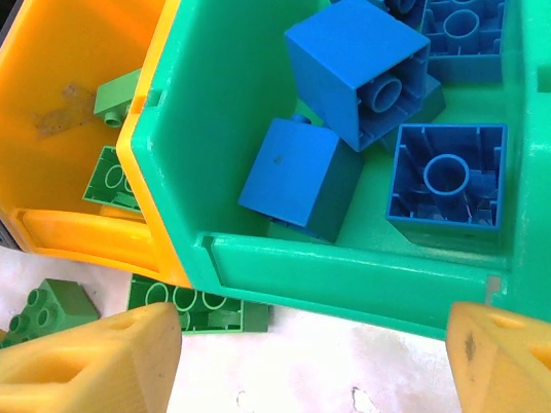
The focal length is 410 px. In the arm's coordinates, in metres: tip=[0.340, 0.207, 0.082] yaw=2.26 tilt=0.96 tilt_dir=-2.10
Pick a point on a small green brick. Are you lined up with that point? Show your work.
Small green brick: at (44, 305)
Where the gripper would land if it went straight down: (365, 330)
Offset right in the picture ≈ -0.181 m
Offset up in the picture ≈ 0.017 m
Picture right, in the arm's axes = (cos(yaw), sin(yaw)) = (cos(2.26), sin(2.26)) = (-0.636, 0.772)
Picture up, in the arm's axes = (-sin(yaw), cos(yaw)) = (-0.772, -0.636)
Move = offset right * picture right + offset up * picture up = -0.181 * (-0.636, 0.772) + 0.017 * (-0.772, -0.636) = (0.102, -0.151) m
New position = tip + move = (0.340, 0.207) + (0.102, -0.151) = (0.442, 0.056) m
Length of the move = sqrt(0.102^2 + (-0.151)^2) = 0.182 m
Lined up (within 0.02 m)? 0.182 >= 0.02, so no
